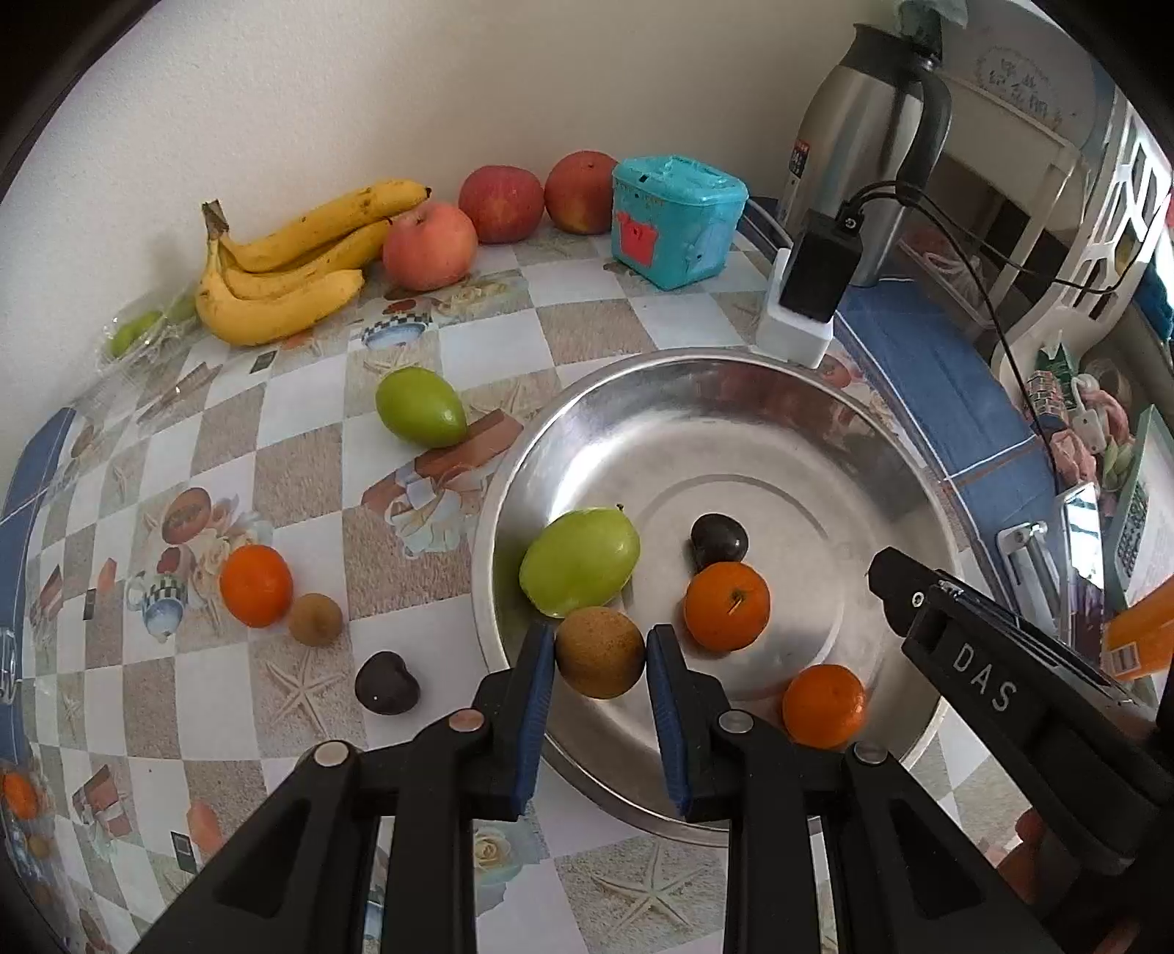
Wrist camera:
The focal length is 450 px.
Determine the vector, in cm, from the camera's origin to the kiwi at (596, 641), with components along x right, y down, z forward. 0.1, 3.2, 11.5
